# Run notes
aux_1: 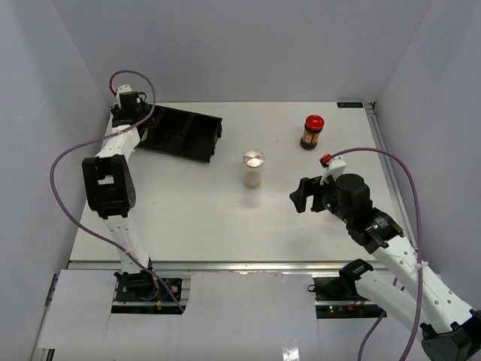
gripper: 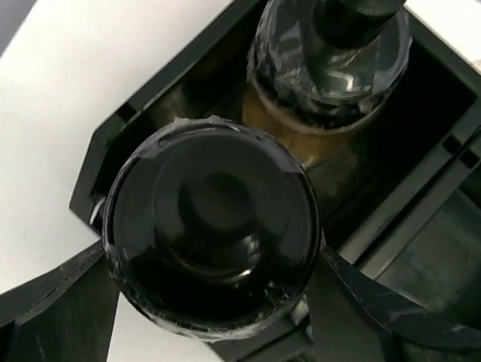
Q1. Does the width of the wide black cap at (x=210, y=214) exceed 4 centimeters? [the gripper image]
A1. Yes

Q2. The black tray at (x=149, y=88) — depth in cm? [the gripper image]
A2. About 19.0 centimeters

